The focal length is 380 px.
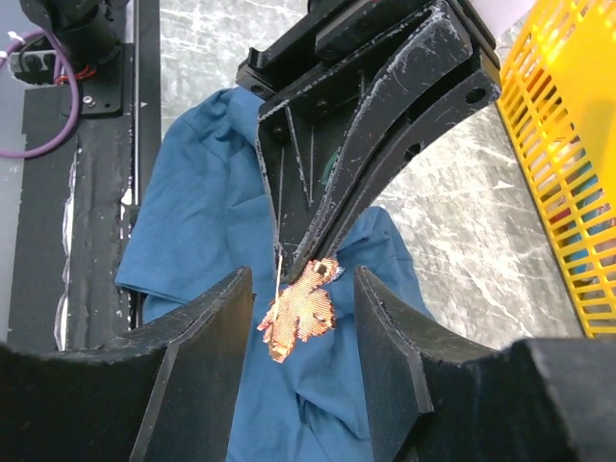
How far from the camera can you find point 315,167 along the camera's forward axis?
0.171 metres

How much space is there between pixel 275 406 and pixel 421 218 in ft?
0.858

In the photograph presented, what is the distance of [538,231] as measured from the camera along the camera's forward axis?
0.459m

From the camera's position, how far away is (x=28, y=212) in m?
0.413

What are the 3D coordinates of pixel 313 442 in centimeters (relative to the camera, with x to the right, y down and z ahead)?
(-0.2, 19.4, 34.2)

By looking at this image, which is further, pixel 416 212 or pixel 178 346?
pixel 416 212

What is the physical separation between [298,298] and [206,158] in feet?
1.070

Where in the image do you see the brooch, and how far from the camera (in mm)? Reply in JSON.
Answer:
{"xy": [298, 313], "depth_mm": 153}

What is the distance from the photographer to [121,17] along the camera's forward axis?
0.519 m

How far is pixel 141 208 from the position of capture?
0.417 m

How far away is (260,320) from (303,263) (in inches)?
7.94

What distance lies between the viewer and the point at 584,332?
1.377 ft

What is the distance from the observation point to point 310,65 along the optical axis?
0.172 m

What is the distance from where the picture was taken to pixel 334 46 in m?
0.145

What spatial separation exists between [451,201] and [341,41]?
35.9 cm

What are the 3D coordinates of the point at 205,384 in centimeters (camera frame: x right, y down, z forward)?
(-2.6, 3.6, 8.8)

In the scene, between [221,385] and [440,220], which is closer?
[221,385]

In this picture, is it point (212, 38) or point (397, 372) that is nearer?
point (397, 372)
